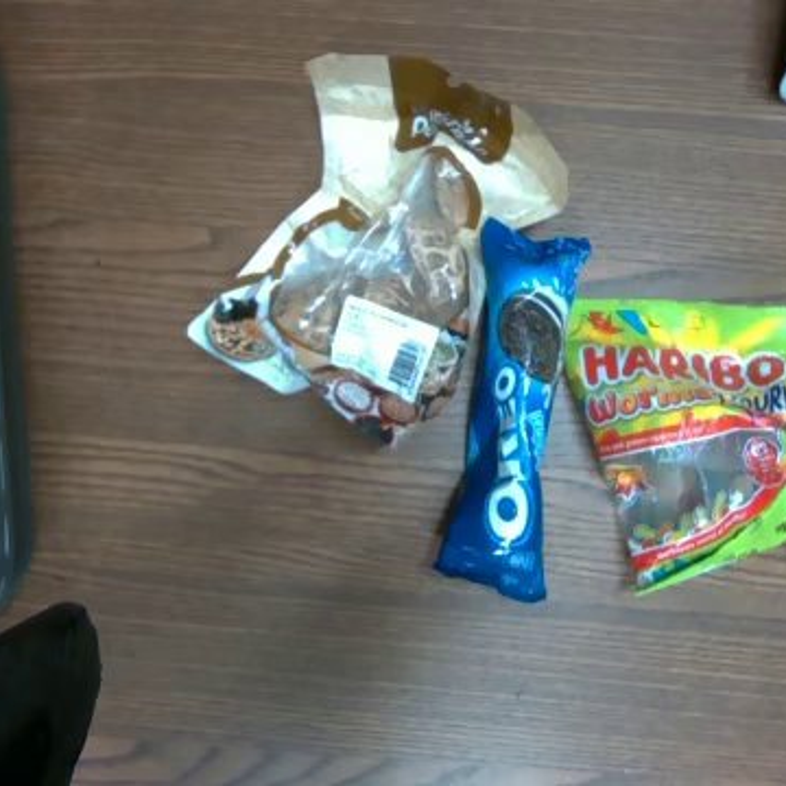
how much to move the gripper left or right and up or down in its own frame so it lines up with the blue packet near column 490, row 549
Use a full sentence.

To center the blue packet near column 490, row 549 on the tool axis, the gripper moves 1.9 cm to the right and 15.4 cm down.

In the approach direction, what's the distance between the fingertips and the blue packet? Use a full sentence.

Along the gripper's pointing direction, the blue packet lies ahead of the fingertips by 21.6 cm.

